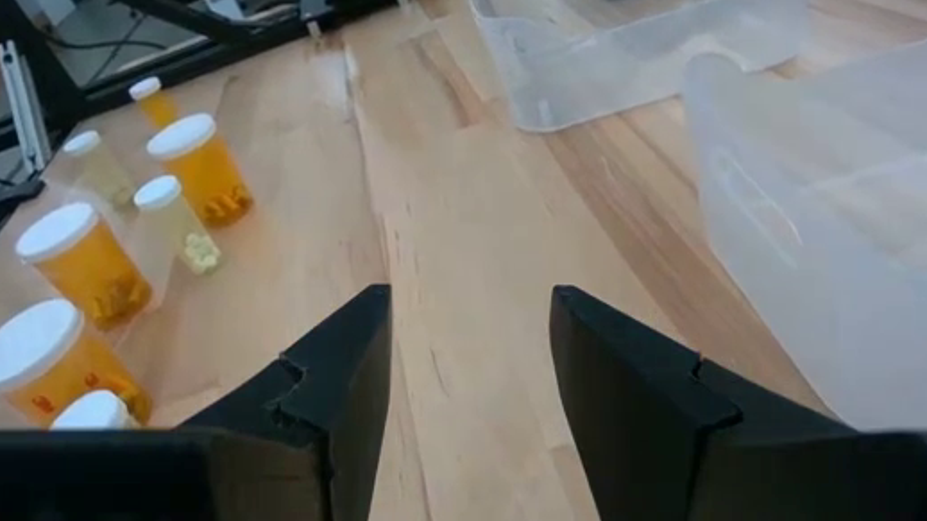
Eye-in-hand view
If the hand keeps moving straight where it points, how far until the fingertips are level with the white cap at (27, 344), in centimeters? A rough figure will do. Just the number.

11

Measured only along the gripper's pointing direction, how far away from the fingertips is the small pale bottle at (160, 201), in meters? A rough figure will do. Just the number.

0.21

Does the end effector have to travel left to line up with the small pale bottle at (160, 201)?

yep

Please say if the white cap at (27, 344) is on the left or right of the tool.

left

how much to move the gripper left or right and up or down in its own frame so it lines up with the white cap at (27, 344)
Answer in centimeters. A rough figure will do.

18 left; 8 down

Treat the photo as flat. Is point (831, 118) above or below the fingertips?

above

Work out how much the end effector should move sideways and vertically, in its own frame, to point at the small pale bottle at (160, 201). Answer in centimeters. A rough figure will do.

16 left; 6 down

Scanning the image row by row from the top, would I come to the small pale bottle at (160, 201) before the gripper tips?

yep

